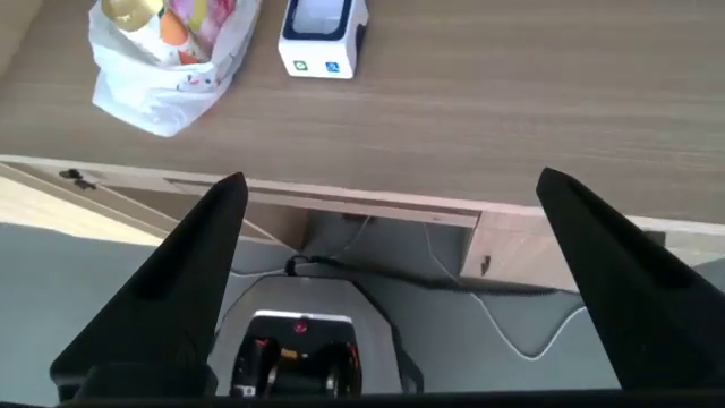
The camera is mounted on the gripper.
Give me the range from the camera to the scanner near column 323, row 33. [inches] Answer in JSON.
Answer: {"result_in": 18}
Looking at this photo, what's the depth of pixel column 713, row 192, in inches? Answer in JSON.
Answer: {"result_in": 14}
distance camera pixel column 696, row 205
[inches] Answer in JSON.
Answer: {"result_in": 14}
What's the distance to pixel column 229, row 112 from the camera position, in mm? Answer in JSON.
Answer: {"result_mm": 499}
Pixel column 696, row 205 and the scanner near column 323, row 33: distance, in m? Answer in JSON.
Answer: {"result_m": 0.44}
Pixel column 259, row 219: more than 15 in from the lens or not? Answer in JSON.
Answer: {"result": true}
